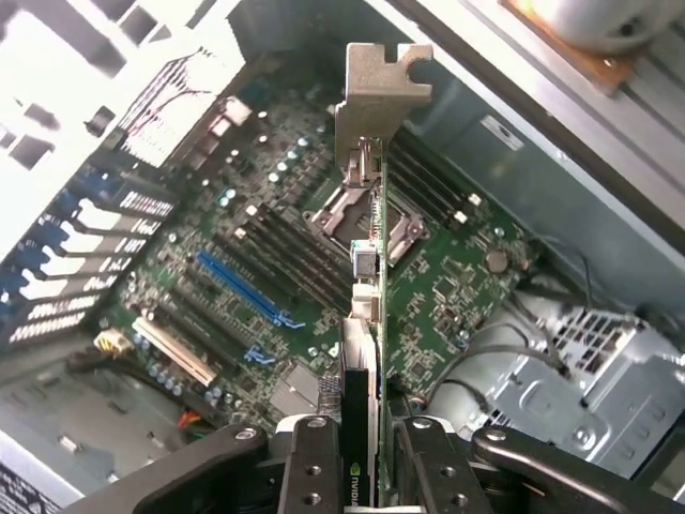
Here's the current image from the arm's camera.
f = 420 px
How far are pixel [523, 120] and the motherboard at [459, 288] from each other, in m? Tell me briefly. Around 0.185 metres.
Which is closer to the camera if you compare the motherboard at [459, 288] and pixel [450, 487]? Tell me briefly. Pixel [450, 487], by the look of it.
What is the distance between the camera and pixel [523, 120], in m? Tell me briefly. It's 0.240 metres away.
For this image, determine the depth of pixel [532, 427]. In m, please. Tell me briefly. Maybe 0.312 metres.
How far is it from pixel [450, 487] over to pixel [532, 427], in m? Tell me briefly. The distance is about 0.278 metres.
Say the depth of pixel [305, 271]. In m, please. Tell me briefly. I'd estimate 0.383 metres.
